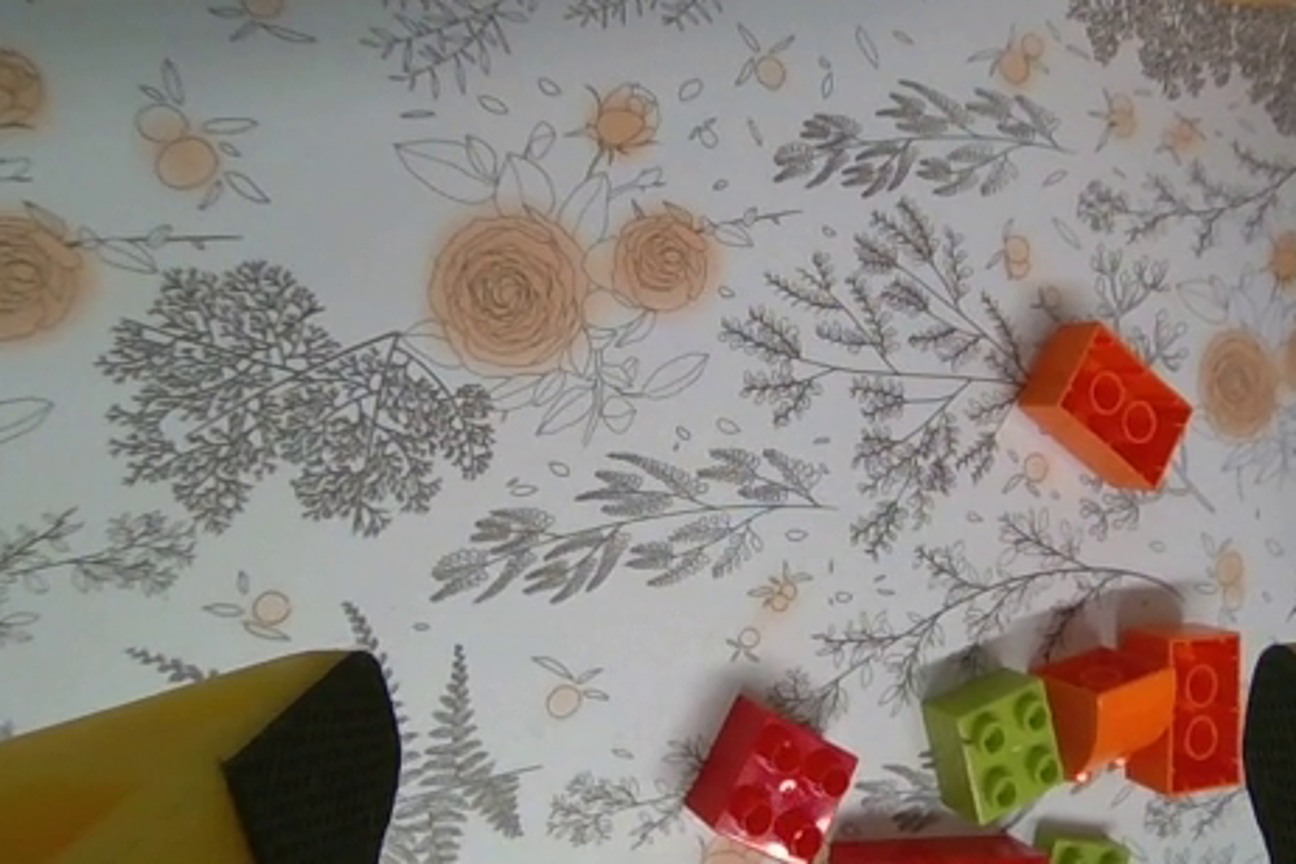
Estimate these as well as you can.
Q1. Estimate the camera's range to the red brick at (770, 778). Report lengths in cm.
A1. Estimated at 27.7 cm.

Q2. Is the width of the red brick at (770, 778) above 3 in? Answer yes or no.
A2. No

